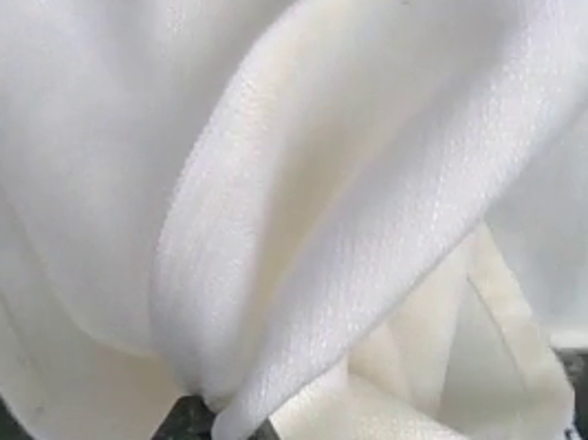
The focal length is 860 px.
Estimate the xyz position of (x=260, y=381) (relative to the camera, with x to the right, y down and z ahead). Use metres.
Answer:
(-0.005, 0.023, 0.122)

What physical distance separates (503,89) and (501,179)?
1.3 cm

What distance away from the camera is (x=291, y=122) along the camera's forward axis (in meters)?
0.136

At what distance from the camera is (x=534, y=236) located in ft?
0.852

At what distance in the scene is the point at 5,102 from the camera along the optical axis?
6.81 inches

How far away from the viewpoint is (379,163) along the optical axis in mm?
132

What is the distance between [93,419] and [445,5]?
15.3 cm

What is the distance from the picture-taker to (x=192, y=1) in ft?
0.521

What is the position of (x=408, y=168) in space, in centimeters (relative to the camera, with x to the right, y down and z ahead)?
(1.6, -0.7, 12.8)

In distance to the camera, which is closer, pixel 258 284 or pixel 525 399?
pixel 258 284

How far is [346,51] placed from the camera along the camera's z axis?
138 mm

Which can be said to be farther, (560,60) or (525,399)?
(525,399)

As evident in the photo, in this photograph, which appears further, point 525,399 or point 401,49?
point 525,399

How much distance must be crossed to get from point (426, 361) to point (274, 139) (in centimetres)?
13.0

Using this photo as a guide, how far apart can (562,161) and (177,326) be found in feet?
0.518

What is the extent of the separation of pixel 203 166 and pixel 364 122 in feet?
0.087

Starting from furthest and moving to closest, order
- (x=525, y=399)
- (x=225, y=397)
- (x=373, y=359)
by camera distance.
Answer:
1. (x=525, y=399)
2. (x=373, y=359)
3. (x=225, y=397)

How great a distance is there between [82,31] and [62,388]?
108 millimetres

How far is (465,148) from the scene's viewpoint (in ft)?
0.426

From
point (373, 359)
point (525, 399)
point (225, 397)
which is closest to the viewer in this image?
point (225, 397)

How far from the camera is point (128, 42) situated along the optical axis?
16.4 cm

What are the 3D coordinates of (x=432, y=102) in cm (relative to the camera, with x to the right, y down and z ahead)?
(2.1, -1.8, 13.5)

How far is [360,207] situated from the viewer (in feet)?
0.416
